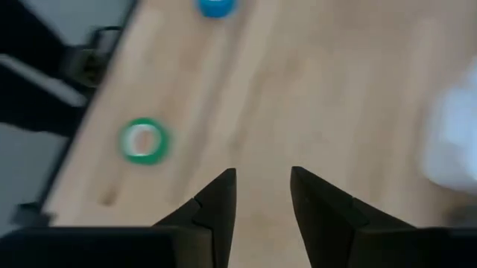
> What is the separation between the fingertips and the green tape roll in millimeters? Roughly is fine. Tell me briefly.
From the end effector fingertips to the green tape roll it is 231 mm.
